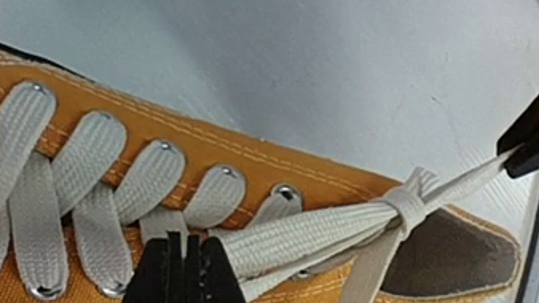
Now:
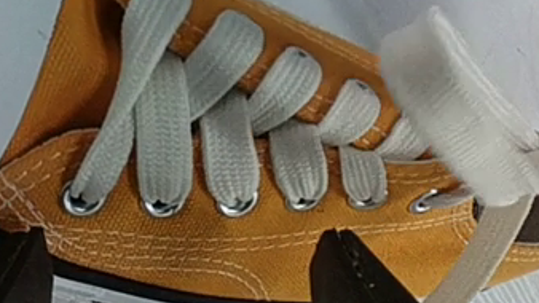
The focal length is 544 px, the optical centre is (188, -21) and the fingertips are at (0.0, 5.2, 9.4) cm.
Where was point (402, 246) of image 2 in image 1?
out of view
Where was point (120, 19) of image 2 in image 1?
out of view
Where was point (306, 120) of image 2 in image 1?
[172, 207]
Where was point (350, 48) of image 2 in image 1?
[220, 134]
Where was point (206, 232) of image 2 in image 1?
out of view
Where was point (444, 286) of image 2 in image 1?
out of view
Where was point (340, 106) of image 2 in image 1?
[203, 192]
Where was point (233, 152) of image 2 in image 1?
[104, 241]
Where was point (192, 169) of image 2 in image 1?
[67, 258]
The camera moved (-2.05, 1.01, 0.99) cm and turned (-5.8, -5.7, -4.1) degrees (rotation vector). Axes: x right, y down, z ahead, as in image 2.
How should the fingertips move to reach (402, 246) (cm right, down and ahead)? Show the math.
Match in image 1: out of view, so can't triangulate
Estimated depth ≈ 12.6 cm
Right of the camera ≈ 5.7 cm
Down from the camera ≈ 7.2 cm
From the fingertips = (right, down, depth) - fingertips = (5.7, 7.2, 12.6) - (0.0, 5.2, 9.4) = (5.7, 2.0, 3.2) cm
Between the fingers? no
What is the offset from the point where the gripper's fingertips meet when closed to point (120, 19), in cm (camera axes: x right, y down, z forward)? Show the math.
Match in image 1: out of view, so can't triangulate
Estimated depth ≈ 10.9 cm
Right of the camera = (x - centre x) * depth / focal length = (120 - 188) * 10.9 / 544 = -1.4 cm
Down from the camera = (y - centre y) * depth / focal length = (19 - (-21)) * 10.9 / 544 = 0.8 cm
From the fingertips = (right, down, depth) - fingertips = (-1.4, 0.8, 10.9) - (0.0, 5.2, 9.4) = (-1.4, -4.4, 1.5) cm
Between the fingers? no
